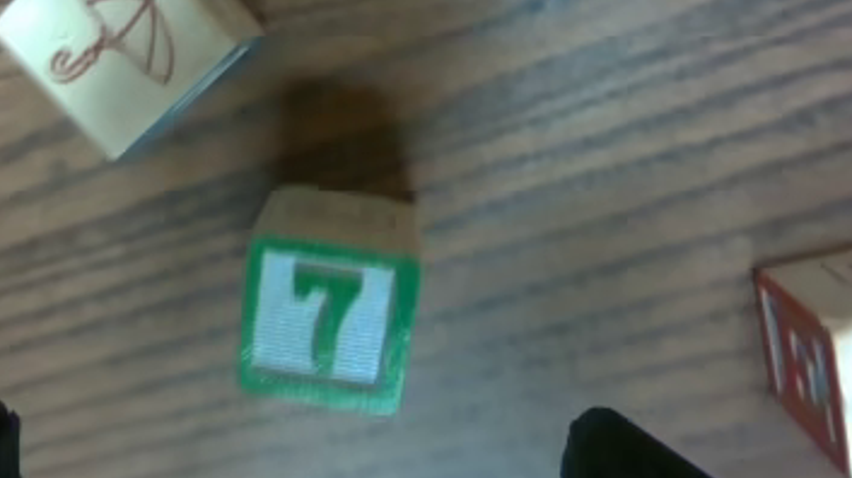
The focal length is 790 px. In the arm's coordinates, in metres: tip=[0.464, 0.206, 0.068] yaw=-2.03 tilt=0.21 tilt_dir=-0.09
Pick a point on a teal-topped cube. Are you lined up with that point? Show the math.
Teal-topped cube: at (331, 293)
Where the gripper would land: (330, 312)
Error right in the picture ~ 0.000 m
Error up in the picture ~ 0.004 m
Picture right, in the arm's axes = (cos(yaw), sin(yaw)) = (cos(-2.03), sin(-2.03)) = (-0.443, -0.896)
Picture up, in the arm's axes = (-sin(yaw), cos(yaw)) = (0.896, -0.443)
Move = error right * picture right + error up * picture up = 0.000 * (-0.443, -0.896) + 0.004 * (0.896, -0.443) = (0.004, -0.002) m
Goal = tip + move = (0.464, 0.206) + (0.004, -0.002) = (0.468, 0.204) m
Length of the move = sqrt(0.004**2 + (-0.002)**2) = 0.004 m
Lined up (within 0.02 m)? 0.004 < 0.02, so yes
